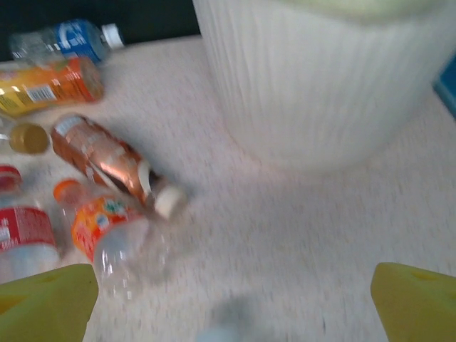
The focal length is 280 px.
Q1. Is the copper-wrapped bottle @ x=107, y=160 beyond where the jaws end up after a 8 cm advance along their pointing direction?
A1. yes

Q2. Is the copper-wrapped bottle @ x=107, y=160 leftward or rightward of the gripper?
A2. left

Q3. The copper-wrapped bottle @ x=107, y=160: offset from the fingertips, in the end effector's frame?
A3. left: 12.5 cm, down: 4.0 cm, forward: 19.0 cm

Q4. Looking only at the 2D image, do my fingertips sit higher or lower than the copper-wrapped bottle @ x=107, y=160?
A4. lower

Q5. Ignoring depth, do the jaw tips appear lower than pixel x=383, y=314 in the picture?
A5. no

